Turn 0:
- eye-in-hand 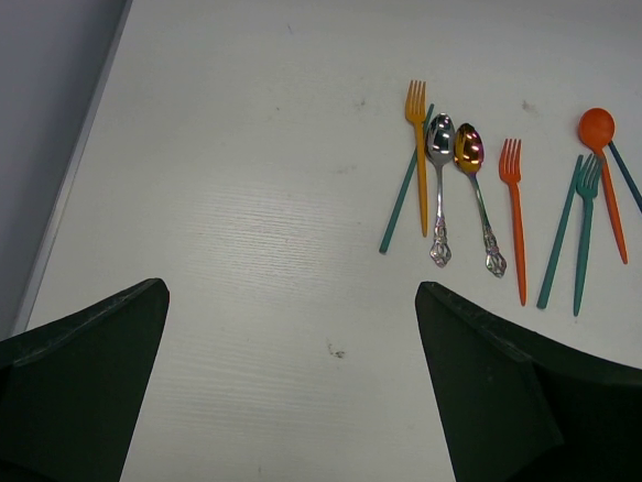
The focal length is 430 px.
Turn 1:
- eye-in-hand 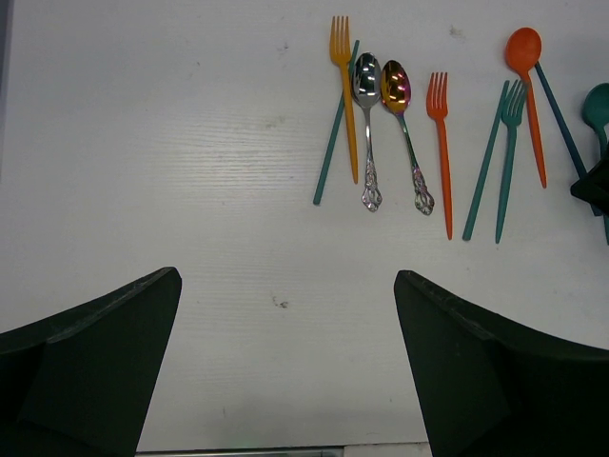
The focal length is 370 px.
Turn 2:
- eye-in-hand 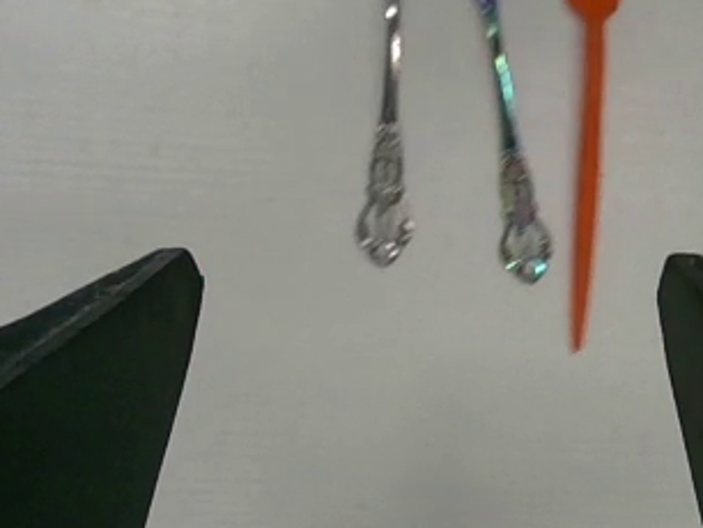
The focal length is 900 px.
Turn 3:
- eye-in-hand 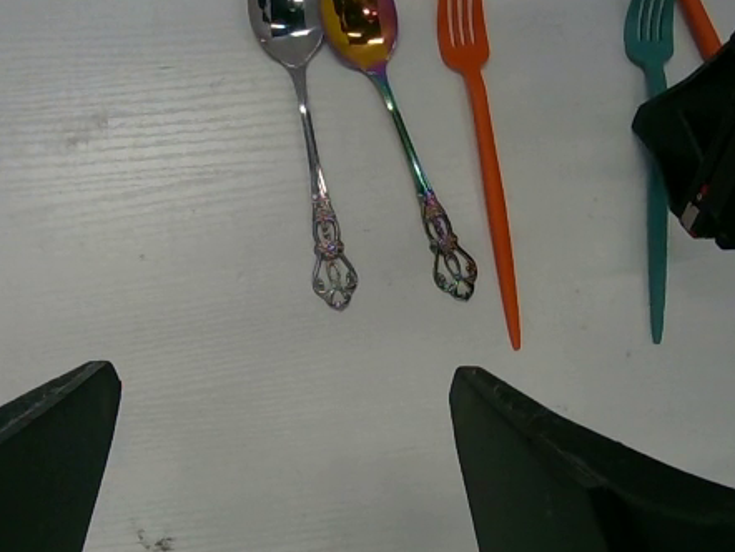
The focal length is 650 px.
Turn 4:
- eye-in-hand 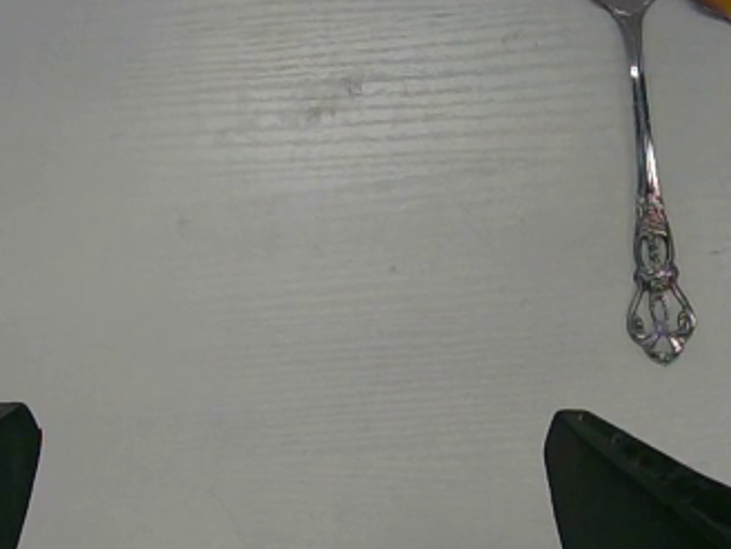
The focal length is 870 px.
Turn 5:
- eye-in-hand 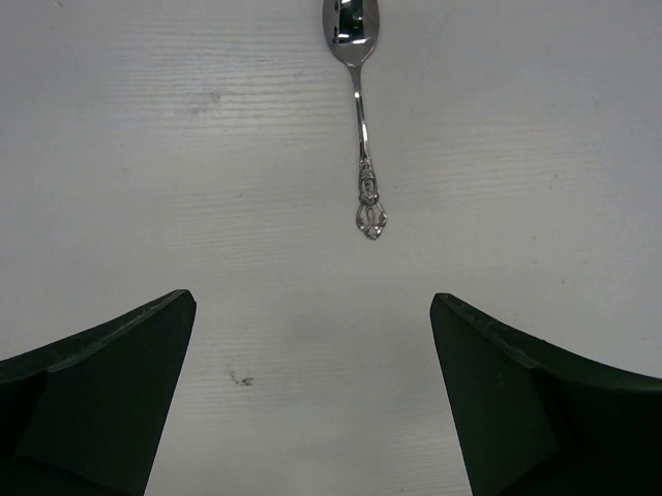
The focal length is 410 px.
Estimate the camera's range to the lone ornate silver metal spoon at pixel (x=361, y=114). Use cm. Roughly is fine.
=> 26
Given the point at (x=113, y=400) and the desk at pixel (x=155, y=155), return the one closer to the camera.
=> point at (x=113, y=400)
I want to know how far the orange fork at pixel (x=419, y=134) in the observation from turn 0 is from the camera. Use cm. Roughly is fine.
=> 47
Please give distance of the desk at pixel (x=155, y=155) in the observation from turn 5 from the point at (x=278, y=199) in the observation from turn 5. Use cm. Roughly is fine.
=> 8
